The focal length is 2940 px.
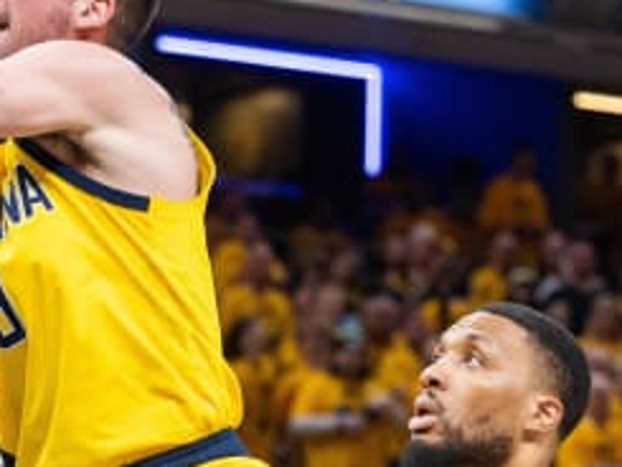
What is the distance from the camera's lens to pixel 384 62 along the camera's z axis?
92.1ft

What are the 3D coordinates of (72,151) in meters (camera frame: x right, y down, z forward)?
(-0.44, -0.15, 5.38)

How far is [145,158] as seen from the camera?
539 cm

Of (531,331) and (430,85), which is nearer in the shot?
(531,331)

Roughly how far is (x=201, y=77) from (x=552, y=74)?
3167 millimetres

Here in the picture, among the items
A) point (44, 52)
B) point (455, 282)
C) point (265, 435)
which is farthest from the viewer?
point (455, 282)

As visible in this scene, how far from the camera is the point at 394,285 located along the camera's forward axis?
2037 centimetres

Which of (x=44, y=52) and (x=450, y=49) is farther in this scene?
(x=450, y=49)

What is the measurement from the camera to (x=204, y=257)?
17.8 feet

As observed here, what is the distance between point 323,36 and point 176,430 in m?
19.3

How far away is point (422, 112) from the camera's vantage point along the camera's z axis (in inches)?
1111

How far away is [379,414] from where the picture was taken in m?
16.9

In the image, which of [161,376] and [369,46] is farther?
[369,46]

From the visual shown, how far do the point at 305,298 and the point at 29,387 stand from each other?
522 inches

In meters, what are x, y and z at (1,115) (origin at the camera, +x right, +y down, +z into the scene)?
(-0.54, -0.21, 5.13)

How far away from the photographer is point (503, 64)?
2627 centimetres

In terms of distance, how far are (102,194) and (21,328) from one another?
29cm

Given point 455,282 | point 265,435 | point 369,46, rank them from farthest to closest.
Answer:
point 369,46 > point 455,282 > point 265,435

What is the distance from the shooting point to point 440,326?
19.5 m

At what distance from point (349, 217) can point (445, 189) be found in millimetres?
1172

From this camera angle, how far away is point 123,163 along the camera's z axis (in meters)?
5.37

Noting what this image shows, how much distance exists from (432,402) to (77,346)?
1.06 metres

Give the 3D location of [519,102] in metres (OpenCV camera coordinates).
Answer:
(1.99, -1.25, 28.45)
